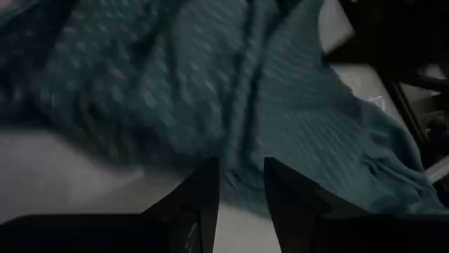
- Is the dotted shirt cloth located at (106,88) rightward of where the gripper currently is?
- no
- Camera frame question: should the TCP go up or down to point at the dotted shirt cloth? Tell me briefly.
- Looks like up.
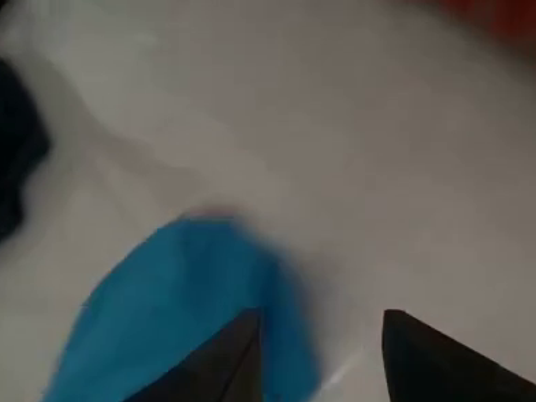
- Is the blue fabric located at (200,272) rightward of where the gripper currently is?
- no
